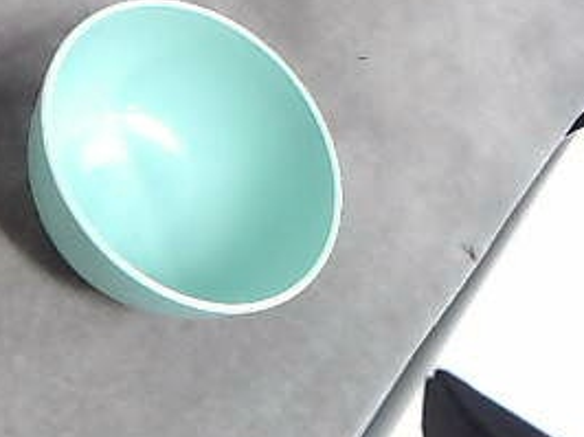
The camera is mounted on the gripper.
How much distance separates the camera from the teal bowl at (x=183, y=157)? Reply in plain English.
The teal bowl at (x=183, y=157) is at a depth of 405 mm.
Please compute the straight-line distance between the teal bowl at (x=183, y=157) and pixel (x=433, y=9). Reply in plain English.
In the real scene, the teal bowl at (x=183, y=157) and pixel (x=433, y=9) are separated by 208 mm, point to point.
I'm wondering how far pixel (x=400, y=29) is from pixel (x=512, y=370). Reply in plain English.
Between pixel (x=512, y=370) and pixel (x=400, y=29), the distance is 179 mm.
